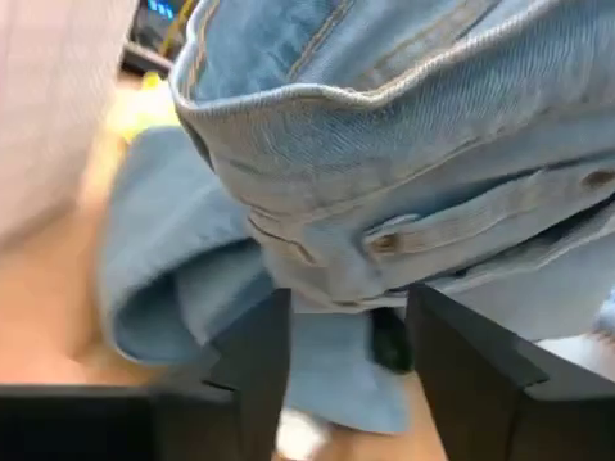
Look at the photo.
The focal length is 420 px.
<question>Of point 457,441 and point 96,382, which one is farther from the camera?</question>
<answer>point 96,382</answer>
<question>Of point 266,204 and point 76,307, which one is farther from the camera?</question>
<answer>point 76,307</answer>
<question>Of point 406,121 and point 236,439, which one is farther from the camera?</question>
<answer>point 406,121</answer>
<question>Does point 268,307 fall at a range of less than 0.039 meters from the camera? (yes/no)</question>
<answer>no</answer>
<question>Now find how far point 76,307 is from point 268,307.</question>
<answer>around 0.225 meters</answer>
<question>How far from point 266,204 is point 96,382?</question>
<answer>around 0.175 meters</answer>
